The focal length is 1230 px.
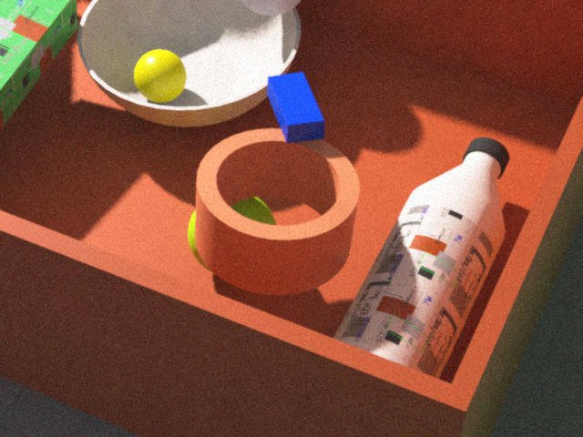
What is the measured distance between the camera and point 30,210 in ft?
2.88

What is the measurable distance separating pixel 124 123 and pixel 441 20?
0.832 ft

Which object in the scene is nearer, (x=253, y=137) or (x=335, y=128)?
(x=253, y=137)

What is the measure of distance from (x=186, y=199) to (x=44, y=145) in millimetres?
122

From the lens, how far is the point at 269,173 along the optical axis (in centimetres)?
79.5

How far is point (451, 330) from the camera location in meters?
0.75

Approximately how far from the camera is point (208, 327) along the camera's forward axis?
2.060 ft

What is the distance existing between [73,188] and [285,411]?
0.31 meters

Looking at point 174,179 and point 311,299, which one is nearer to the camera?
point 311,299

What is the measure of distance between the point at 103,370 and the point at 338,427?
15.6 cm

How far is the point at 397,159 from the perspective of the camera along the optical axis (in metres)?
0.91

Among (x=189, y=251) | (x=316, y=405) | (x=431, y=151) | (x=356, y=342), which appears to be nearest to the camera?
(x=316, y=405)

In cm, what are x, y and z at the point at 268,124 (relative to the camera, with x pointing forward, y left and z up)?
(93.0, 1.8, 7.1)

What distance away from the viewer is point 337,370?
603mm

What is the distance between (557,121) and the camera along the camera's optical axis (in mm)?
929

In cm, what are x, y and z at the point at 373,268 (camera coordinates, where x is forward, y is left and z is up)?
(77.6, -5.2, -3.1)

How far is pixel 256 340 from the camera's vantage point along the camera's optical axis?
616mm
